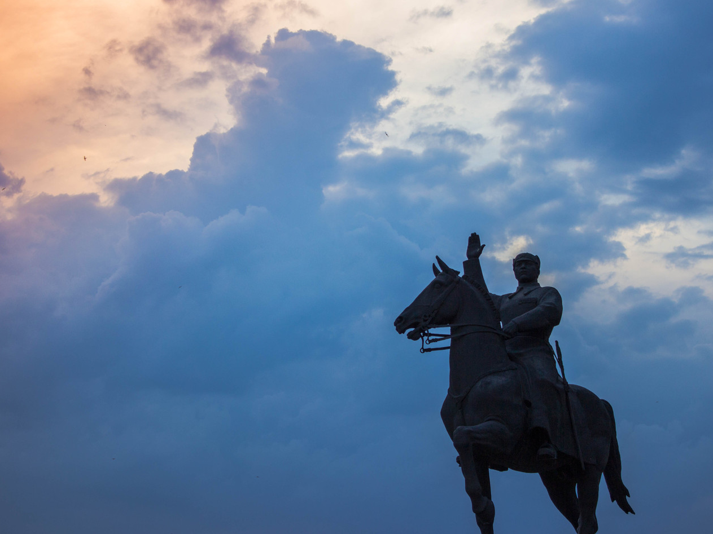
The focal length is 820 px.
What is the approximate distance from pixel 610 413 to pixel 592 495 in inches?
64.6

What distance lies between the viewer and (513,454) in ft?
45.6

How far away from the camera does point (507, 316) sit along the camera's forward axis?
1561 centimetres

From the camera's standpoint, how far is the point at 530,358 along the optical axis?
48.6ft

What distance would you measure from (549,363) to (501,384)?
1.47m

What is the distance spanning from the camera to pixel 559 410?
14.4 m

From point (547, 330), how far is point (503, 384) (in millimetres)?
1983

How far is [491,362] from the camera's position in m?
14.2

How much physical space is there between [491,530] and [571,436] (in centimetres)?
223

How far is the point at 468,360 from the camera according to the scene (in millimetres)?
14250

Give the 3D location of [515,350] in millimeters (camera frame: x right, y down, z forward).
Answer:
(2914, 1536, 15133)

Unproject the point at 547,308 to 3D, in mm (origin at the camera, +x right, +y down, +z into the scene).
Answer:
(3465, 747, 14944)

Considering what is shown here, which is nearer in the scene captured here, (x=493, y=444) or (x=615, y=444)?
(x=493, y=444)

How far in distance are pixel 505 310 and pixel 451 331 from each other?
1.55 metres

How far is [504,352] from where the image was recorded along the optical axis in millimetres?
14436

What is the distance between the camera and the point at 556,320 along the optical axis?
49.5 feet

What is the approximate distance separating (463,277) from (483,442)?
327 centimetres

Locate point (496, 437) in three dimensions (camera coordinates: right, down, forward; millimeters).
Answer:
(2262, 2765, 13293)

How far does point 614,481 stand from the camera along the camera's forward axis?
15859 millimetres
